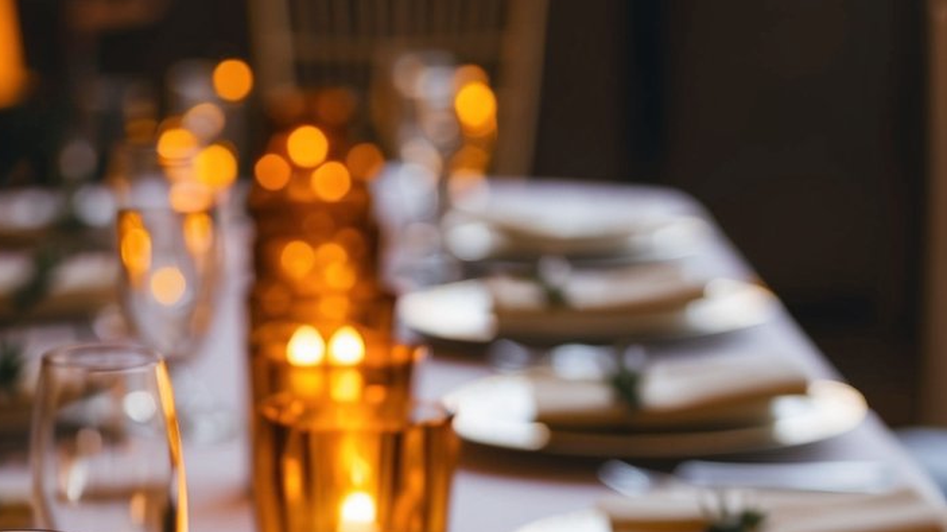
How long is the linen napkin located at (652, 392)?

0.18 meters

